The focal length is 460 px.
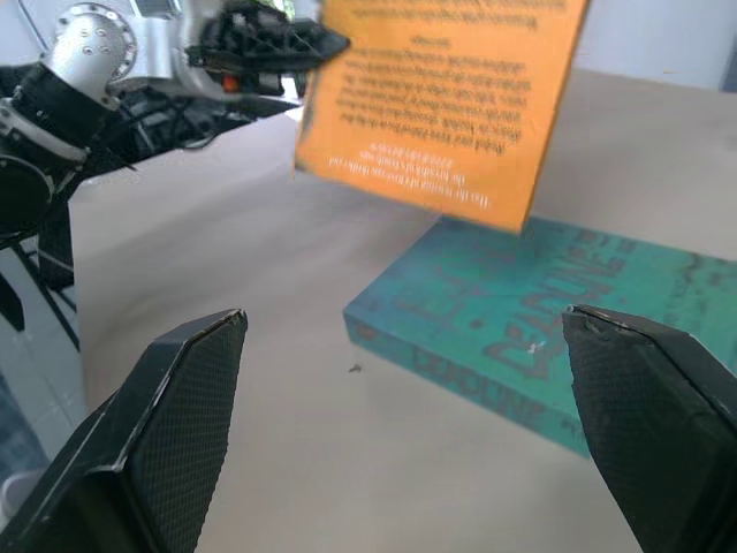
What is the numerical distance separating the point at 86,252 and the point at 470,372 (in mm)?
454

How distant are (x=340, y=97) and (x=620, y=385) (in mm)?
269

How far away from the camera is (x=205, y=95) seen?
332mm

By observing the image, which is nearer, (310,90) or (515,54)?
(515,54)

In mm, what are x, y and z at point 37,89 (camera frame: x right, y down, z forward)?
(-243, -139, 323)

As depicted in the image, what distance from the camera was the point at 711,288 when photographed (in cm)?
28.1

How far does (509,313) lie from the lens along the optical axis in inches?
11.41

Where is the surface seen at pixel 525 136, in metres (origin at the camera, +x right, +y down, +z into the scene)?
(0.085, -0.076, 0.241)

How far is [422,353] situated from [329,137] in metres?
0.16

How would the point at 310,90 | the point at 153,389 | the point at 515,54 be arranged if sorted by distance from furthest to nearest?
the point at 310,90 > the point at 515,54 > the point at 153,389

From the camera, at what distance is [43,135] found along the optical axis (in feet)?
1.08

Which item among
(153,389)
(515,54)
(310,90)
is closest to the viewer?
(153,389)

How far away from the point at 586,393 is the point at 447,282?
0.769ft

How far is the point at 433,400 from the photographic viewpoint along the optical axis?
284 millimetres

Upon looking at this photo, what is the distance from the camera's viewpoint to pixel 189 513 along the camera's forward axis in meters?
0.07

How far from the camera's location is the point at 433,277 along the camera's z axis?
330 mm

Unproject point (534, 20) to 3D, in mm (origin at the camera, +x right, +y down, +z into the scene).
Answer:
(87, -134, 231)

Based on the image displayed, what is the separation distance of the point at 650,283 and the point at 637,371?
26.2cm

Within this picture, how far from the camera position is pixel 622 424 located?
7.6 cm

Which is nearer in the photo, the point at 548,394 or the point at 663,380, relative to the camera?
the point at 663,380

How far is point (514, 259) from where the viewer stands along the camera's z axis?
33.1 centimetres

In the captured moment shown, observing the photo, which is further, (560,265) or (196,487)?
(560,265)

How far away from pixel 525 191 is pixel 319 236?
0.24m
